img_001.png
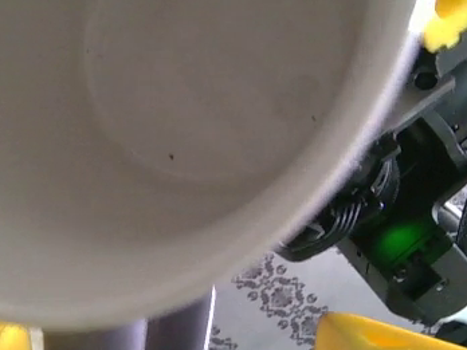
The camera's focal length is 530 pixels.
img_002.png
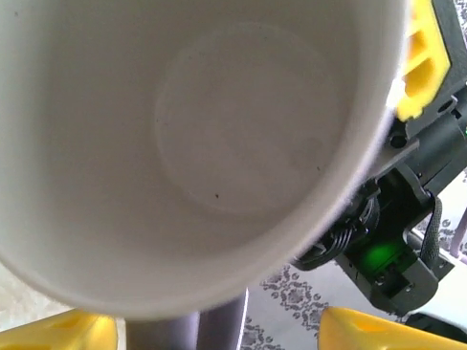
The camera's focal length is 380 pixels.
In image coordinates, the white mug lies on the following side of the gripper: left.
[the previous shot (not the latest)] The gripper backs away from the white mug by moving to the right.
